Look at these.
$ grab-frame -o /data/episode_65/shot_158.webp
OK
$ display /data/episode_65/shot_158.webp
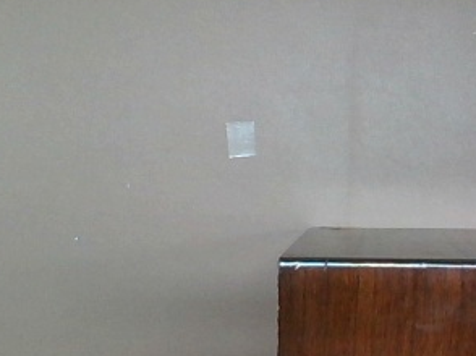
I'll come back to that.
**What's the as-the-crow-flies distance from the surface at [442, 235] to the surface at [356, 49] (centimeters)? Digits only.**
17.9

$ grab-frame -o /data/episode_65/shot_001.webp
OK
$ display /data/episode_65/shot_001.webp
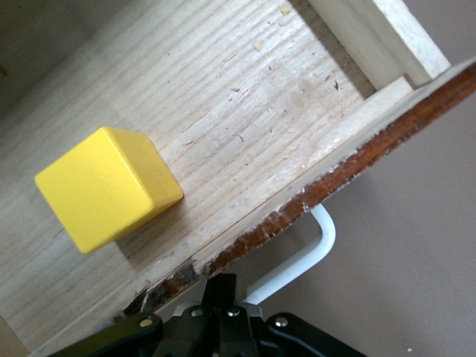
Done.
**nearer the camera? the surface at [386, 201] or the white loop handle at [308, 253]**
white loop handle at [308, 253]

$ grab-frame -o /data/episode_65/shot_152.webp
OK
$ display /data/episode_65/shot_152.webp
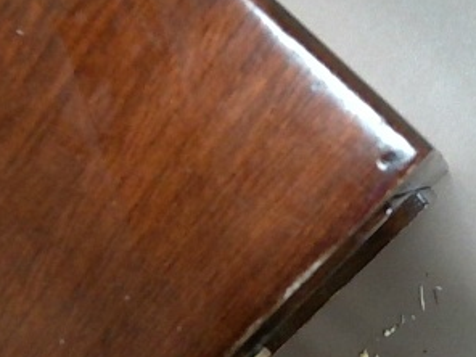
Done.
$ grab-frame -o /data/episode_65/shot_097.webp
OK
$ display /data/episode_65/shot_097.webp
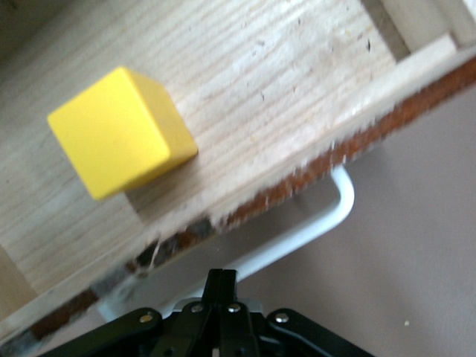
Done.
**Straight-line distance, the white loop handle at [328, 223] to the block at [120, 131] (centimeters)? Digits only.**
11.4

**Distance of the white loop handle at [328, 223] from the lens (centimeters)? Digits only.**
15.1

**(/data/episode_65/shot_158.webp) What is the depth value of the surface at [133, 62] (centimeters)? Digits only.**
56.1

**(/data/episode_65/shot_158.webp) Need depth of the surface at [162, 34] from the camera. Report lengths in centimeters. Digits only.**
55.6

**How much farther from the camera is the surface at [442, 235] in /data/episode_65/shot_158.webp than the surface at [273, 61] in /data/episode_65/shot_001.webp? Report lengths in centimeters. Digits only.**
26.8

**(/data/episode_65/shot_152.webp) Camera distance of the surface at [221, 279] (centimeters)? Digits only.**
11.4

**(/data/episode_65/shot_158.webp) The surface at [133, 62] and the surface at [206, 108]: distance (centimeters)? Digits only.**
7.4

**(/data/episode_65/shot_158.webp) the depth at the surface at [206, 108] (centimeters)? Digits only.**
54.9

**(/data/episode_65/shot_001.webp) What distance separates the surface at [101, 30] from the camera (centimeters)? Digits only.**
18.8

